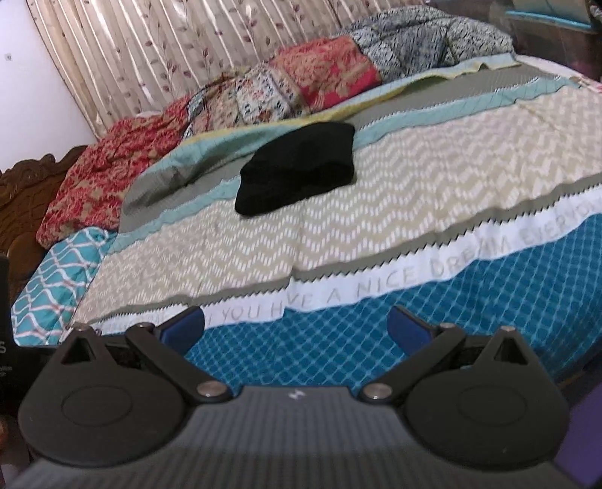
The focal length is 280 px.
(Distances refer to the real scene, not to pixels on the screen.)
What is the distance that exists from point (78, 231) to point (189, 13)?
44.74 inches

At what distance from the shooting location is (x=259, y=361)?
0.265 m

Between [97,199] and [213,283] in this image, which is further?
[97,199]

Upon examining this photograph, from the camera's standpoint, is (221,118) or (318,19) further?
(318,19)

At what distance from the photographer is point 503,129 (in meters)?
0.329

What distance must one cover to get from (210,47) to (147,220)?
3.135ft

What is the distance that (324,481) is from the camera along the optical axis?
32mm

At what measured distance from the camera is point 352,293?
0.896 feet

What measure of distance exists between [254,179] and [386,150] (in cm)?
23.4

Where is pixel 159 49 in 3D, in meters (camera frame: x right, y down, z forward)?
(-0.697, -0.991, 1.075)

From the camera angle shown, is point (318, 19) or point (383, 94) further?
point (318, 19)

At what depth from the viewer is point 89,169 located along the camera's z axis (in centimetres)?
95.9

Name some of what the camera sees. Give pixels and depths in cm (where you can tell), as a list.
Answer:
- curtain [169, 49]: 108.4 cm
- pants [297, 169]: 45.1 cm
- carved wooden headboard [26, 203]

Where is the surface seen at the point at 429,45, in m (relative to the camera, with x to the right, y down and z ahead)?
(0.402, -0.585, 0.617)

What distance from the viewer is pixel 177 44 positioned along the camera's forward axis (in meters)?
1.073

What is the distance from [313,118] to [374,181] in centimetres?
33.9

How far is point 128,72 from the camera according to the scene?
1.118m

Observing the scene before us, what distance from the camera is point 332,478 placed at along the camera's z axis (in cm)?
3.3
